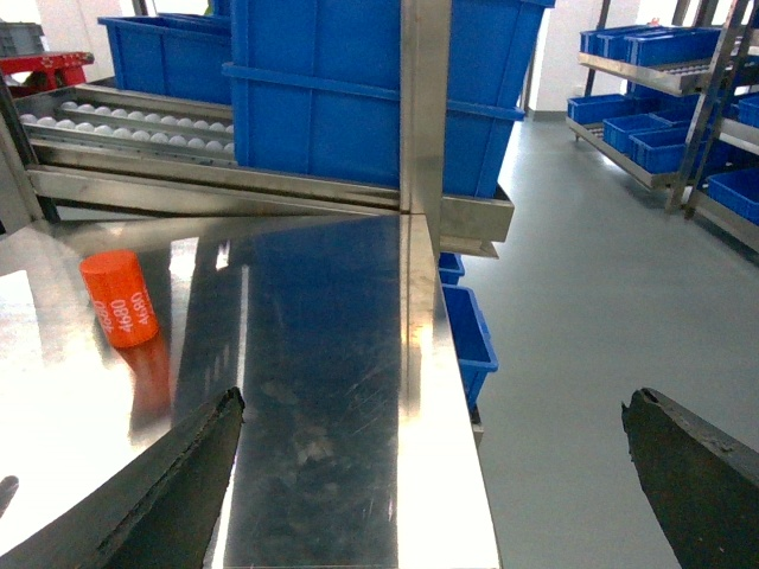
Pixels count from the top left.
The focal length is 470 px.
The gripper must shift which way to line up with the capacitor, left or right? I'd say left.
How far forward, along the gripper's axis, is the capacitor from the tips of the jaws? Looks like 288mm.
